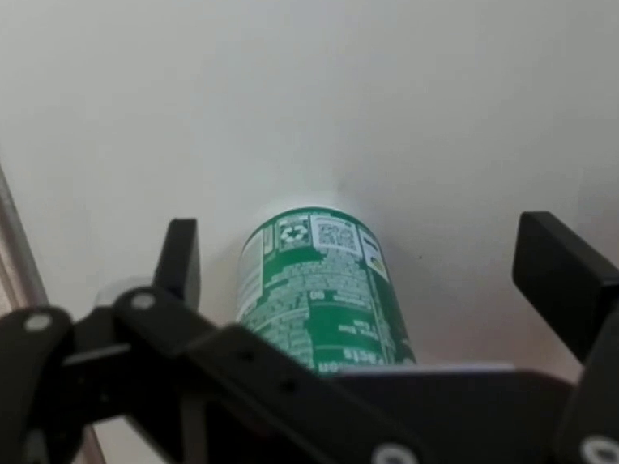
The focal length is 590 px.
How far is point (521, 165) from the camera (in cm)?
21.8
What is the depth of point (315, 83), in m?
0.21
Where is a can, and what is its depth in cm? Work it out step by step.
Location: (322, 283)
Endpoints: (237, 297), (391, 282)
Size in pixels = √((391 − 237)² + (297 − 282)²) = 155 px
Actual size ≈ 5.2 cm
Distance = focal length × actual size ÷ size in pixels = 590 × 5.2 ÷ 155 = 19.8 cm
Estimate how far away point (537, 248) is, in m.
0.15
